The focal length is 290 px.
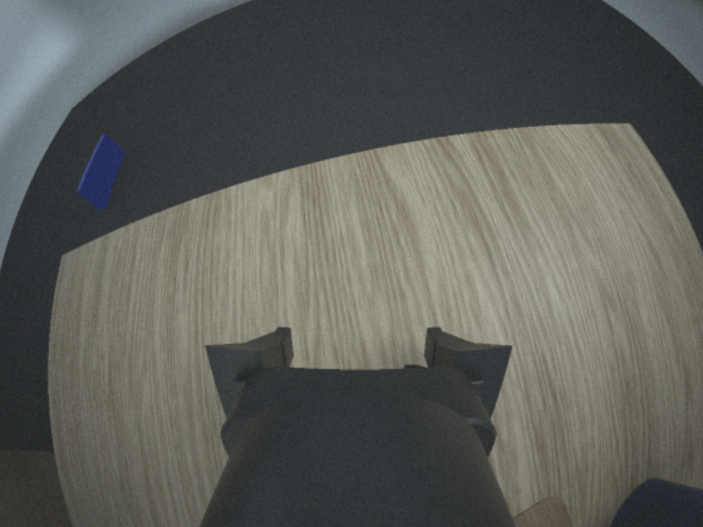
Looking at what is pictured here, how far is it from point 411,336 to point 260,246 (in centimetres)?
12.7

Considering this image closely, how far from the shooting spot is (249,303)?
7.70 inches

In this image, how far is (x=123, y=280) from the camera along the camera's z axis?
0.740 feet

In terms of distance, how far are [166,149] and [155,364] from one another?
1685 millimetres

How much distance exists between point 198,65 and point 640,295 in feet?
9.16

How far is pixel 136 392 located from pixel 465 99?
4.847 ft

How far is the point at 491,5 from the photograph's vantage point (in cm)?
156.1

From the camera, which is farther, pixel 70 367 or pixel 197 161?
pixel 197 161

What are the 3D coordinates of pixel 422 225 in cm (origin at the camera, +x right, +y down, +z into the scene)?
(5.0, -2.7, 19.5)

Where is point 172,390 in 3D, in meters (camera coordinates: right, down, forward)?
(-0.139, 0.101, 0.180)

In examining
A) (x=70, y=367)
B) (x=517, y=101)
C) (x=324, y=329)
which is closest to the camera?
(x=324, y=329)

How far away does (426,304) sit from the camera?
0.577 ft

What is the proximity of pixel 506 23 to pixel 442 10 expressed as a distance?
51.9 cm

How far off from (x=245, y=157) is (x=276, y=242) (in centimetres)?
117.3

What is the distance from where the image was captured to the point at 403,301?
7.04 inches

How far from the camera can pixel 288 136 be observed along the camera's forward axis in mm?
1196

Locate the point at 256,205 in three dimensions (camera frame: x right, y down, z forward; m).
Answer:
(-0.078, -0.048, 0.225)

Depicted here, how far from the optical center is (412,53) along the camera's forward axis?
1.33 metres

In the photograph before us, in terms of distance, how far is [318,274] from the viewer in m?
0.20

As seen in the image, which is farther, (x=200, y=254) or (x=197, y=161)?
(x=197, y=161)

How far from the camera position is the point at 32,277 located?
132.2 centimetres

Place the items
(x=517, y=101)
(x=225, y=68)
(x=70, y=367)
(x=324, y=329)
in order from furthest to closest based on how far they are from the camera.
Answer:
(x=225, y=68) → (x=517, y=101) → (x=70, y=367) → (x=324, y=329)

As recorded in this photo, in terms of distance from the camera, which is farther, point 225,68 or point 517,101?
point 225,68
